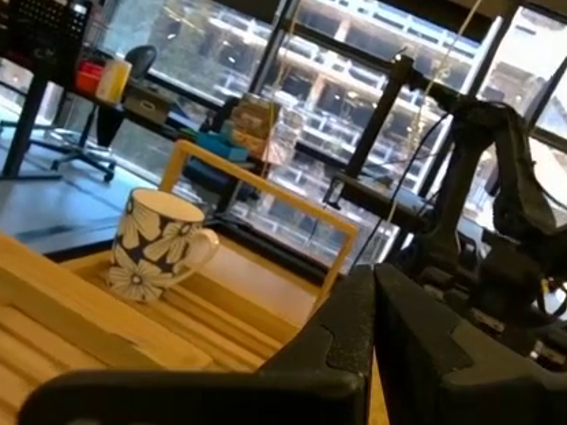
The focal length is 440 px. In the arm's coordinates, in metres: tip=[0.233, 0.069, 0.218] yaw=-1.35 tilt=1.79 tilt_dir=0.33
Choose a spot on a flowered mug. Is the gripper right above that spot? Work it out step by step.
Flowered mug: pixel (154, 239)
Where the gripper would land: below the picture
Error right in the picture ≈ -0.151 m
Error up in the picture ≈ 0.344 m
Picture right, in the arm's axes = (cos(yaw), sin(yaw)) = (cos(-1.35), sin(-1.35)) = (0.219, -0.976)
Picture up, in the arm's axes = (-sin(yaw), cos(yaw)) = (0.976, 0.219)
Move = error right × picture right + error up × picture up = -0.151 × (0.219, -0.976) + 0.344 × (0.976, 0.219) = (0.303, 0.223) m
Target = tip + move = (0.233, 0.069) + (0.303, 0.223) = (0.536, 0.292) m
Distance to move = √(0.303² + 0.223²) = 0.376 m
Lined up (within 0.02 m)? 0.376 ≥ 0.02, so no
